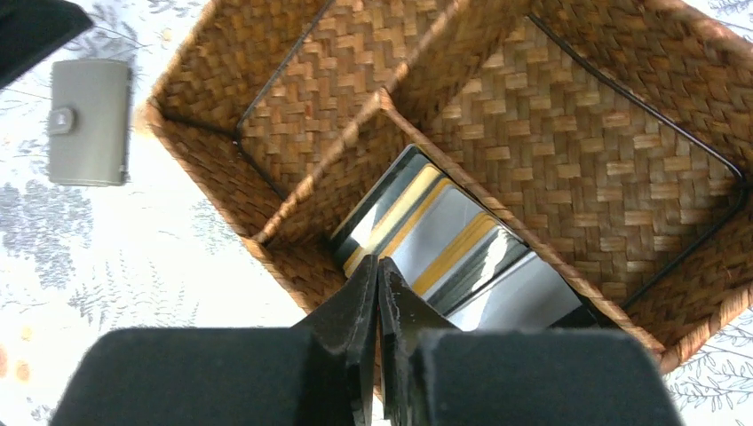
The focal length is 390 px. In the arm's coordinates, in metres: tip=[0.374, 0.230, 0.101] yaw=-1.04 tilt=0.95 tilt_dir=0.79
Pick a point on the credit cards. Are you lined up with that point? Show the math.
Credit cards: pixel (443, 244)
Where the gripper would land if lowered vertically: (424, 253)
Offset right in the image: about 0.011 m
Offset up in the image: about 0.005 m
Image right, in the arm's axes = (cos(yaw), sin(yaw)) = (cos(-1.04), sin(-1.04)) = (0.506, -0.862)
Image up, in the arm's axes = (-sin(yaw), cos(yaw)) = (0.862, 0.506)
Move = offset right * image right + offset up * image up = 0.011 * (0.506, -0.862) + 0.005 * (0.862, 0.506) = (0.010, -0.007) m
New position = tip + move = (0.374, 0.230) + (0.010, -0.007) = (0.384, 0.223) m
Length of the move = sqrt(0.010^2 + (-0.007)^2) = 0.012 m
Lined up (within 0.02 m)? 0.012 < 0.02, so yes
